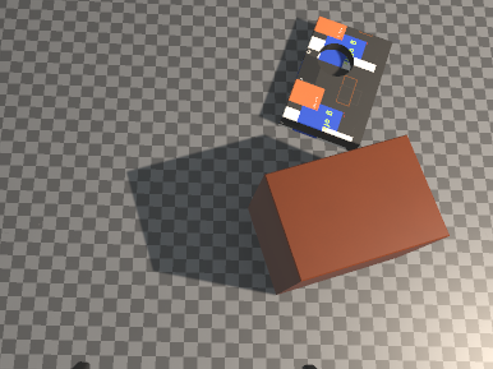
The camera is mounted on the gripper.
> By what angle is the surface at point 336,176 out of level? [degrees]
0
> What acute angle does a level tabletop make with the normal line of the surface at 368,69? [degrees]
90
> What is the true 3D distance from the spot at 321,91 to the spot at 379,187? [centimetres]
10.2
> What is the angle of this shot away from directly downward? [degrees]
16
